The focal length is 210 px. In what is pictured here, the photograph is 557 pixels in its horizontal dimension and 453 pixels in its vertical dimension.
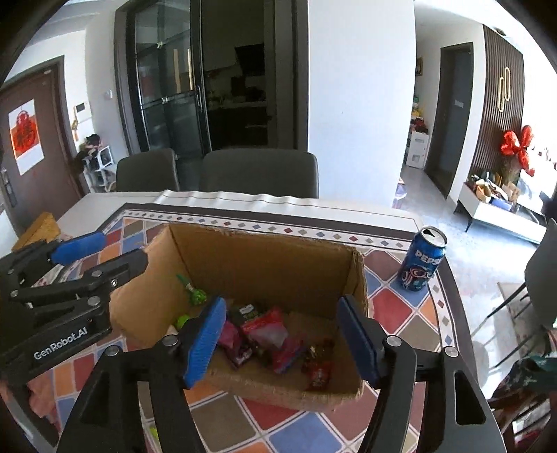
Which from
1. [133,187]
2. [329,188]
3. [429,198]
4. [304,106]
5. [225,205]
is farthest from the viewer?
[429,198]

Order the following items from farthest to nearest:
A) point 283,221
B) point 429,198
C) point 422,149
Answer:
point 422,149, point 429,198, point 283,221

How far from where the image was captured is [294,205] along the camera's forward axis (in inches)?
21.38

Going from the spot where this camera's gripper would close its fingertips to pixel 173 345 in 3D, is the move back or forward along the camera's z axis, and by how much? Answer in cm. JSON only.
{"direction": "back", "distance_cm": 5.7}

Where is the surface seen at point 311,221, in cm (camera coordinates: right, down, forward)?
(6.8, -4.2, 48.8)

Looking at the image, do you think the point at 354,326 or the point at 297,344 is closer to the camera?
the point at 354,326

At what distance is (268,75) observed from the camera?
1.113 m

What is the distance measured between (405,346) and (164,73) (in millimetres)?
1851

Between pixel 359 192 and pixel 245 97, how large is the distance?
2.616 metres

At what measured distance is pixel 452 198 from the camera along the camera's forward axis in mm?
1856

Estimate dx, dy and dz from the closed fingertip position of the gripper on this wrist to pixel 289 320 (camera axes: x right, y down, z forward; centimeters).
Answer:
(1.0, 7.6, 15.9)

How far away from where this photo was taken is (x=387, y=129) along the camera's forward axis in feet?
3.226

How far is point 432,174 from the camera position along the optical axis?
8.212 feet

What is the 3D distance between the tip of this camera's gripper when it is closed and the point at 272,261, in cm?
10.9

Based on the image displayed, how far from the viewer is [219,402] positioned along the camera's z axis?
8.04 inches

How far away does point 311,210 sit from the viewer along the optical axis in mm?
522

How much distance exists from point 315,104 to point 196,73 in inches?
32.97

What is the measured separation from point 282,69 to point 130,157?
3.338ft

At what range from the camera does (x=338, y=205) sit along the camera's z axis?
540mm

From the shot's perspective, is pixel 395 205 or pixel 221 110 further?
pixel 221 110

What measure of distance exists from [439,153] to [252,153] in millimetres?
3146

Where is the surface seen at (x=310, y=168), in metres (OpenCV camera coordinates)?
(0.080, -0.194, 0.561)

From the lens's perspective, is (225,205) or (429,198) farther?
(429,198)

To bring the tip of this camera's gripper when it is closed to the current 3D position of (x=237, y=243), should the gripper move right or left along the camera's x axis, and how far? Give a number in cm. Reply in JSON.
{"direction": "left", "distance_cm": 4.9}

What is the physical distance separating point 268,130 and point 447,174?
7.799 ft

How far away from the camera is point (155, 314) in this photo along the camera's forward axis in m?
0.220

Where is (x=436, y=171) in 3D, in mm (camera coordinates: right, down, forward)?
(2261, -999, 2423)
